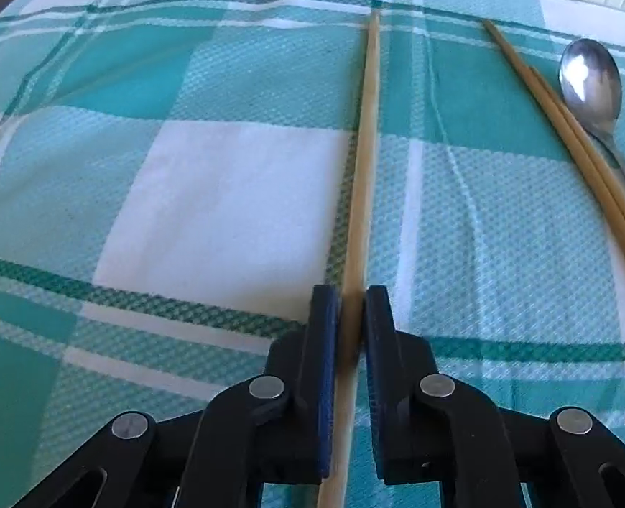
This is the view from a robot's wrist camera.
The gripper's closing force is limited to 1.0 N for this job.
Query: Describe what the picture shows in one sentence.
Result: A black two-jawed gripper has a wooden chopstick between its jaws over a green, blue and white checked cloth, with more chopsticks and a metal spoon off to the right.
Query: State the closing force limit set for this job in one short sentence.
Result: The closing force limit is 1.0 N.
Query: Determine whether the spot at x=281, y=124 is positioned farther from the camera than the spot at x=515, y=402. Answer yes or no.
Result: Yes.
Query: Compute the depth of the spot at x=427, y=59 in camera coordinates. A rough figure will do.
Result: The depth is 7 inches.
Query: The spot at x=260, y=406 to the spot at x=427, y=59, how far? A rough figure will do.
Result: About 7 inches apart.
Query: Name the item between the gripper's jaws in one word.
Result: Chopstick
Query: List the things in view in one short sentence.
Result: There are wooden chopsticks, a metal spoon, a checked tablecloth and a black gripper.
